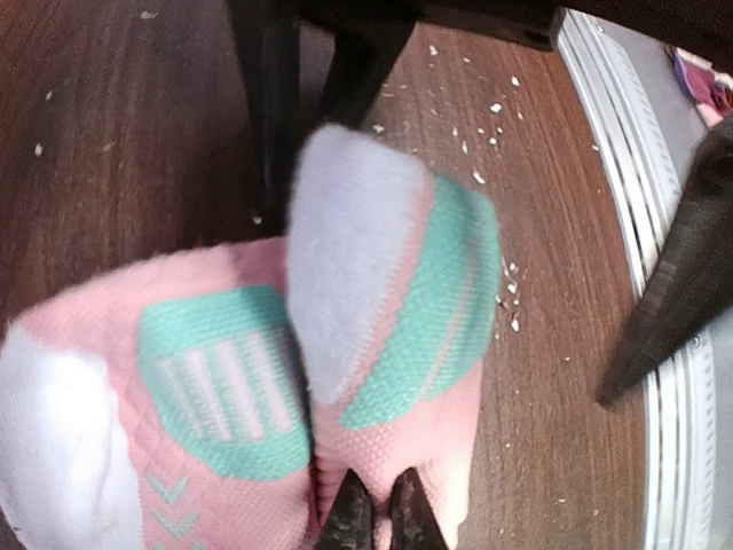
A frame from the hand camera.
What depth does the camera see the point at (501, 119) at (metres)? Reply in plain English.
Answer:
The distance from the camera to the point at (501, 119) is 0.167 m.
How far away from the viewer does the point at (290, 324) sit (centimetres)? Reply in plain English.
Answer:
The point at (290, 324) has a depth from the camera of 8.2 cm.
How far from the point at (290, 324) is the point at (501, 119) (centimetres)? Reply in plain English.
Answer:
The 3D distance between the point at (501, 119) and the point at (290, 324) comes to 14.5 cm.
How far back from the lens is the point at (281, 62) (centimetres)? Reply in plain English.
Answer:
Measured from the camera, the point at (281, 62) is 8.1 cm away.
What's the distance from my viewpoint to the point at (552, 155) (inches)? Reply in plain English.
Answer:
In this image, the depth of the point at (552, 155) is roughly 7.0 in.
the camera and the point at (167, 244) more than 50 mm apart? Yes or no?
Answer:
yes
